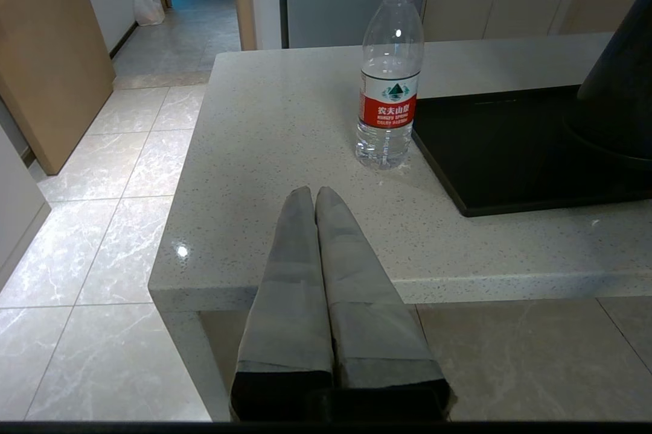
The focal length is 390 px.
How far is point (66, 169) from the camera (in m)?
2.22
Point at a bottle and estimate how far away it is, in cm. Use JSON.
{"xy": [393, 44], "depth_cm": 40.3}
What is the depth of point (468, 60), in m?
0.75
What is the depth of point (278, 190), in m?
0.48
